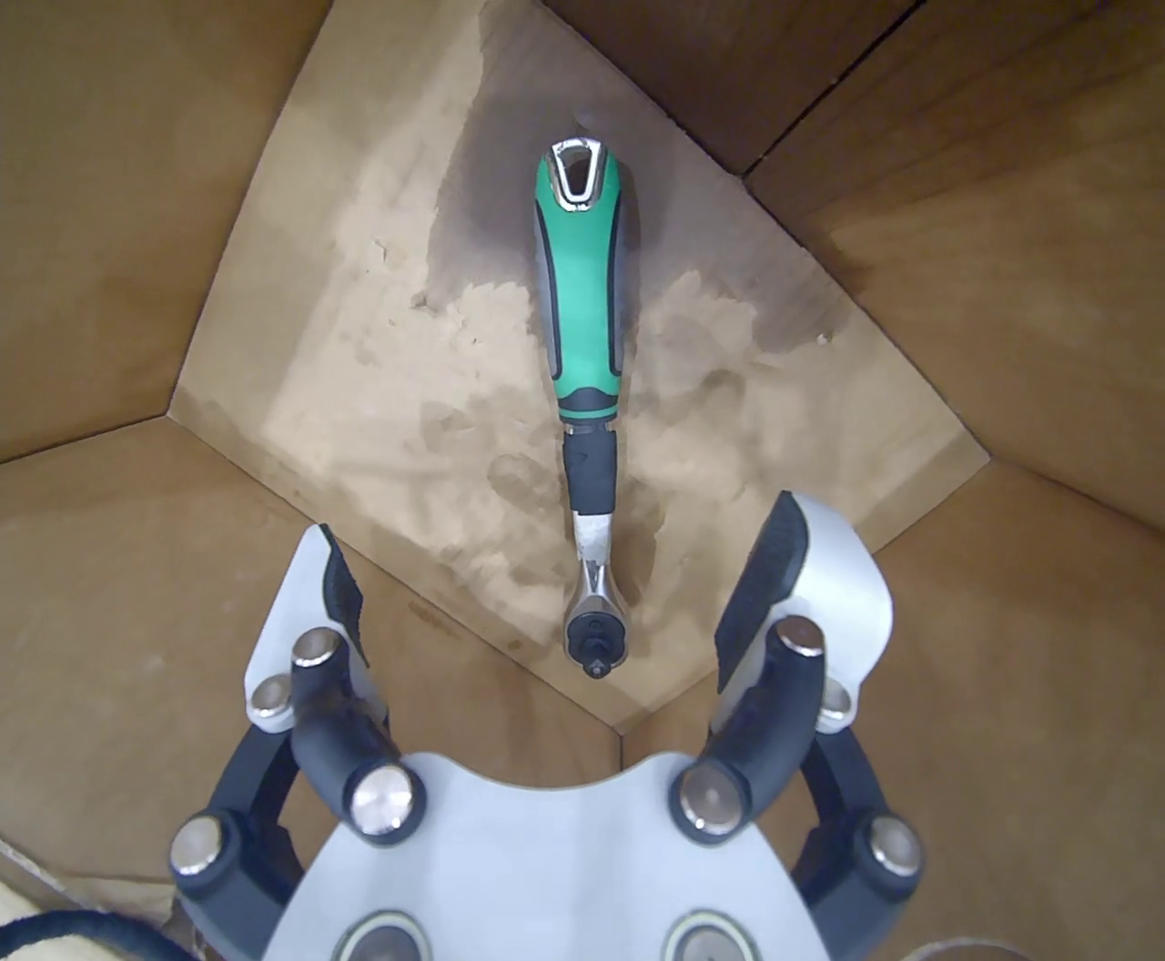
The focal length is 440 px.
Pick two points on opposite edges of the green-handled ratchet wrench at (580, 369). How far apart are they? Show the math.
True size: about 19.8 cm
Edges: (578, 137), (583, 669)
Apparent size = sqrt((583 - 578)^2 + (669 - 137)^2) = 532 px
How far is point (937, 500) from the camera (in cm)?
17.2
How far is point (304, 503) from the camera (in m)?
0.207
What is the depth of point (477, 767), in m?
0.177
